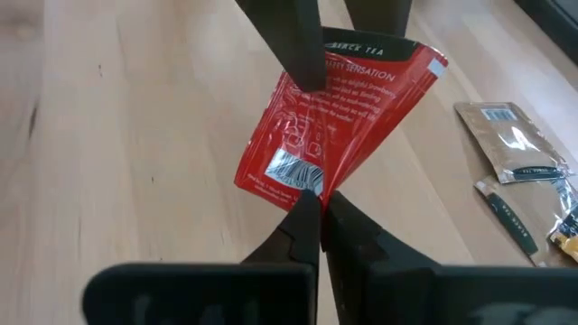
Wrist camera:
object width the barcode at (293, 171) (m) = 0.010
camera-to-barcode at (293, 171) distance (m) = 0.108
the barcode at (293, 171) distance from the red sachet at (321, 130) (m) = 0.018
